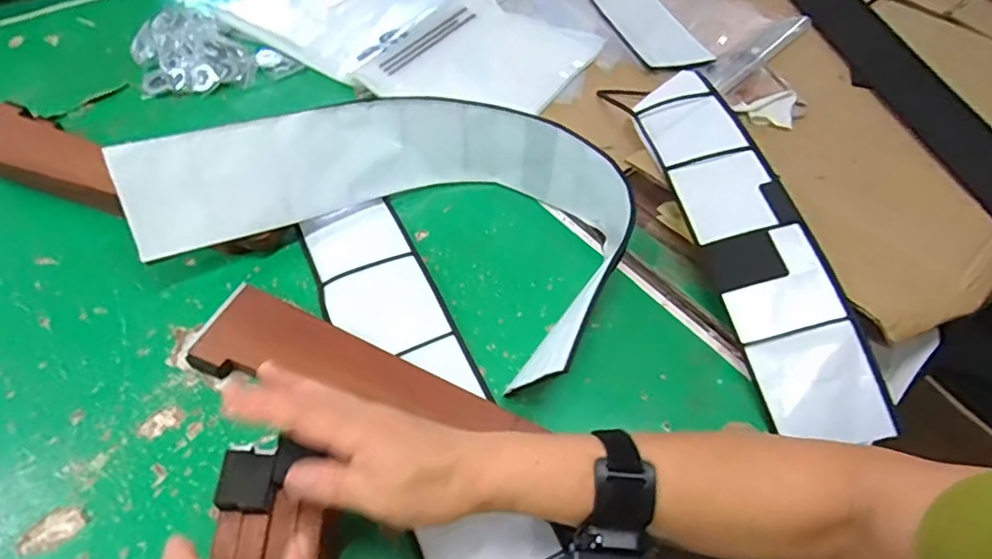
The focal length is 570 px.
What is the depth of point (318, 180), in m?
0.481
